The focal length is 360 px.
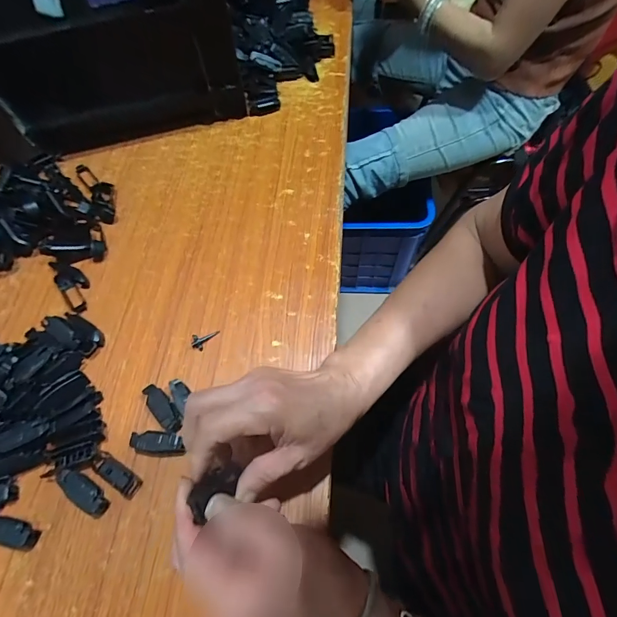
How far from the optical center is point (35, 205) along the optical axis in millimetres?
441

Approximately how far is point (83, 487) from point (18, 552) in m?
0.069

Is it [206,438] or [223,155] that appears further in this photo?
[223,155]

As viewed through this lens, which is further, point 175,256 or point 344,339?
point 344,339

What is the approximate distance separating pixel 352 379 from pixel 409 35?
879 millimetres

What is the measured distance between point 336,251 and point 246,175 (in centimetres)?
17.6

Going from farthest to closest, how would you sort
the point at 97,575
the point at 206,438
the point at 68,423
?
the point at 68,423, the point at 97,575, the point at 206,438

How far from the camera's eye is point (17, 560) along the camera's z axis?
30.3 cm

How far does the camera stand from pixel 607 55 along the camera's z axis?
29.13 inches

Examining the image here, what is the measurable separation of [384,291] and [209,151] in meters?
0.675

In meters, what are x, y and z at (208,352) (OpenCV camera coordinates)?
(-0.106, 0.046, 0.384)

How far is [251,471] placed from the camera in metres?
0.266

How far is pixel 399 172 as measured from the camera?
2.389 ft

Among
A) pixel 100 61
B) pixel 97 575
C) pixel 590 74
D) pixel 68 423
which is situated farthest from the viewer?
pixel 590 74

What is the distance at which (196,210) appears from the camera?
47.2cm

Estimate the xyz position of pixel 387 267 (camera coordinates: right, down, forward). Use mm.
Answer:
(208, -108, 963)

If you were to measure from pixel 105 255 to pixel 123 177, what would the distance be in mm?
130

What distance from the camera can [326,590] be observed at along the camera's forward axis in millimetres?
225

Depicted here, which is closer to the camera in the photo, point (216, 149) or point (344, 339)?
point (216, 149)

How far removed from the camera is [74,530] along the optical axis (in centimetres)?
31.3

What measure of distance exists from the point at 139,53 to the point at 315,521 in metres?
0.545

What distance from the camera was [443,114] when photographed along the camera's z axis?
0.679 metres

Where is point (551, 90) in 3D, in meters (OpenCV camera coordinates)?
(0.428, -0.385, 0.643)
